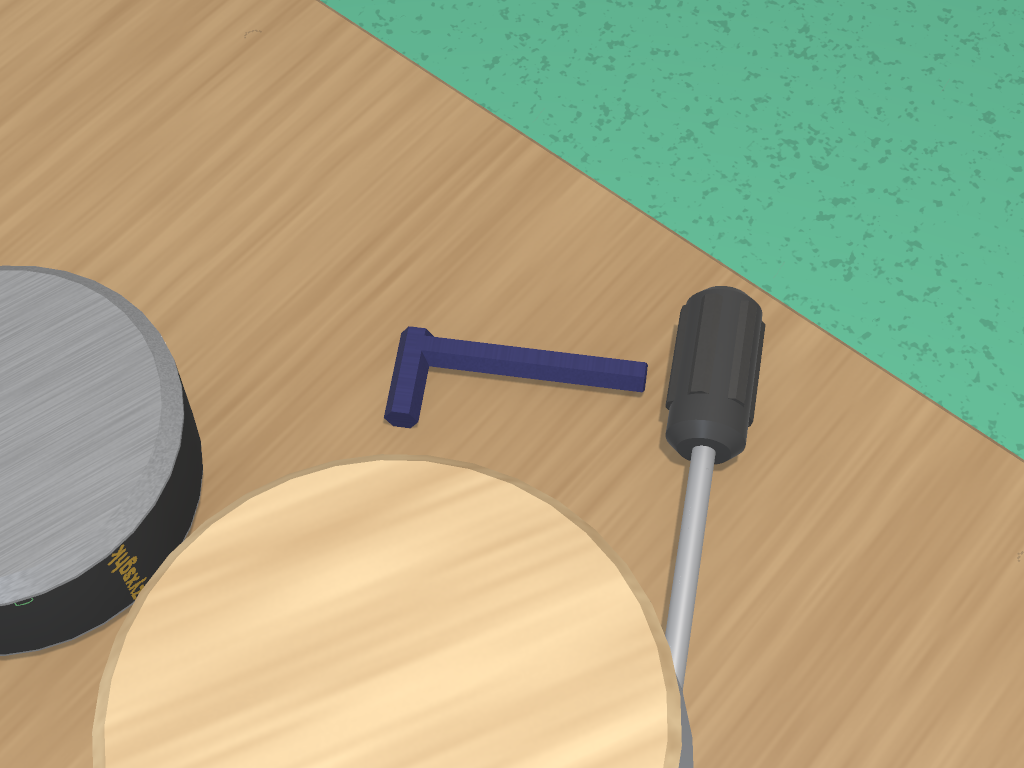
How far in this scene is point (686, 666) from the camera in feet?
1.19

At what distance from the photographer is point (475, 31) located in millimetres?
1362

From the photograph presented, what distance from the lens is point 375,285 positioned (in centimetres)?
41.4

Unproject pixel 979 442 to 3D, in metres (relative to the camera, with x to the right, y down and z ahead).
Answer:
(0.111, 0.014, 0.391)

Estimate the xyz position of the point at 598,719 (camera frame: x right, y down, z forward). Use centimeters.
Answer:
(1.1, 4.3, 21.3)

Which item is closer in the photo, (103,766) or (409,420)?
(103,766)

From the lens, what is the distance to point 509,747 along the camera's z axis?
0.21m

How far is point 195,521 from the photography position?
1.249 ft

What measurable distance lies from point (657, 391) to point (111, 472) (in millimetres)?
131

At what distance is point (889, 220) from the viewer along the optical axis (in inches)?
49.83

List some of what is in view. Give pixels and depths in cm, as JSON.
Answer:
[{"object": "screwdriver", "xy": [707, 424], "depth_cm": 37.3}]

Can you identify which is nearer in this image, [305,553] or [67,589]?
[305,553]

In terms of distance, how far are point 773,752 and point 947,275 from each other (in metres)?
0.94

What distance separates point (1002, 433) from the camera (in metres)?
1.17

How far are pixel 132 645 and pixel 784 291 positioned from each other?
105.2 cm

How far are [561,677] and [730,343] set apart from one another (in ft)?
0.59

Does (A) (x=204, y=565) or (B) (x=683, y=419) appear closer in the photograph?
(A) (x=204, y=565)

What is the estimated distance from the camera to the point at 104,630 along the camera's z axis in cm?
36.7
